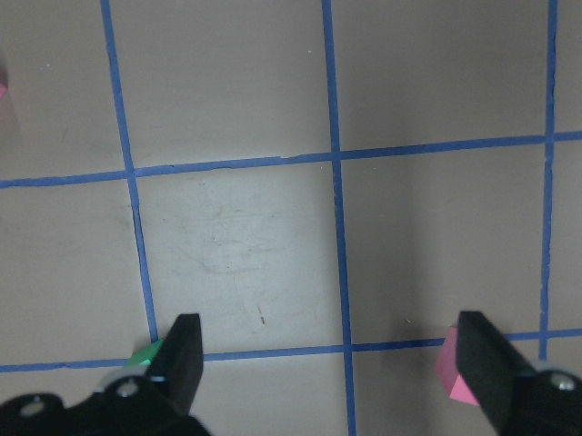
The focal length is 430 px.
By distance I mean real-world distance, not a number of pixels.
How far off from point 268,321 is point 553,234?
0.352 metres

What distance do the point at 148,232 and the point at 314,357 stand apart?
25.4cm

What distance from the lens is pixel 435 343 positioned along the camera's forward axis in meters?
0.524

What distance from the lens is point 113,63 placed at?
1.544 ft

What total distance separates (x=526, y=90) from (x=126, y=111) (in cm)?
44.6

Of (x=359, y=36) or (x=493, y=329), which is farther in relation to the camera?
(x=359, y=36)

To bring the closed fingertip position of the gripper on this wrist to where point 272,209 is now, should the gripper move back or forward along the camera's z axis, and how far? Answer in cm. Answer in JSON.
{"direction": "forward", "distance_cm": 33.8}

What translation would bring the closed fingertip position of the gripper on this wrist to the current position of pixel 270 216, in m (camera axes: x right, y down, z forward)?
(-0.044, -0.039, 0.340)

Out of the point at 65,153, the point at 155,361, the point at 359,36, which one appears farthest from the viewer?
the point at 65,153

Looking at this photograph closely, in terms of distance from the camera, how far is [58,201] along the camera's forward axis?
1.643 ft

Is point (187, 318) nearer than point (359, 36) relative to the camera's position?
Yes

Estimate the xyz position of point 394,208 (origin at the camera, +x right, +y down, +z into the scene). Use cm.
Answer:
(11.1, -1.0, 49.4)

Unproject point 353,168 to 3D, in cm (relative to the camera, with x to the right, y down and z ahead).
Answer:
(6.3, -5.5, 48.6)

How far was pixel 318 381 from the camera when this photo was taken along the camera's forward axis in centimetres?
53.7

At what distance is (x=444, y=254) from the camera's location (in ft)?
1.650

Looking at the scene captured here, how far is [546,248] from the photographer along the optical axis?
49.9cm

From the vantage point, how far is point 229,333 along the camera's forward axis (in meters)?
0.527

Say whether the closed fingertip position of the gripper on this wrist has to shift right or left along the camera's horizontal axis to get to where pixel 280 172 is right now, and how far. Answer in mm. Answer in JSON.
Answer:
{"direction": "left", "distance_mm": 32}

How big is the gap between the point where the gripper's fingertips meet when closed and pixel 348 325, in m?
0.379

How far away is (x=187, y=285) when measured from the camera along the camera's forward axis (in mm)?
517

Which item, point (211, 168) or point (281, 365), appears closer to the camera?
point (211, 168)

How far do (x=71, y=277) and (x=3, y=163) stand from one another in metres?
0.155

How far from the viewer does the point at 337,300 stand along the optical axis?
516mm

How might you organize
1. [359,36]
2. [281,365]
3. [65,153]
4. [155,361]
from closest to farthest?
[155,361]
[359,36]
[65,153]
[281,365]

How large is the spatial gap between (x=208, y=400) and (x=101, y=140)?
0.347m

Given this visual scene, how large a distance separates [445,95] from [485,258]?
0.641 feet

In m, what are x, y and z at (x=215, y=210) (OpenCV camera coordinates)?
(-0.098, -0.007, 0.499)
